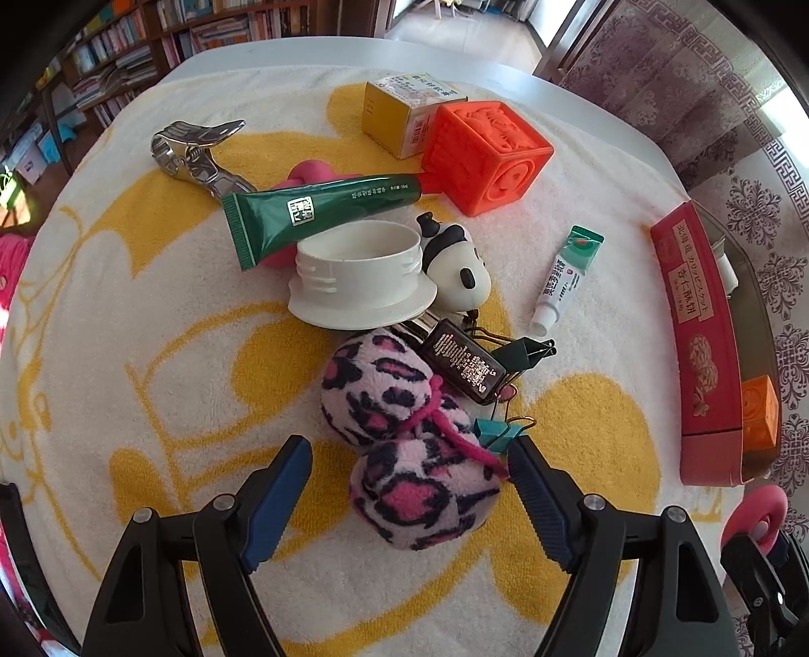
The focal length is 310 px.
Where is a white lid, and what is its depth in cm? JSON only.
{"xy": [360, 281], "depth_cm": 10.7}
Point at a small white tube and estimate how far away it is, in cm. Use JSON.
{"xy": [567, 277], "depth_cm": 16.7}
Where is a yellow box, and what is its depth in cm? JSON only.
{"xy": [405, 108], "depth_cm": 13.8}
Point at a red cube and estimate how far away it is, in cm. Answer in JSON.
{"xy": [486, 153], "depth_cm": 13.0}
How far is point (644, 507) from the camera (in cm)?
14.7
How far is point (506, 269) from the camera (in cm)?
16.9
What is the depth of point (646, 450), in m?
0.158
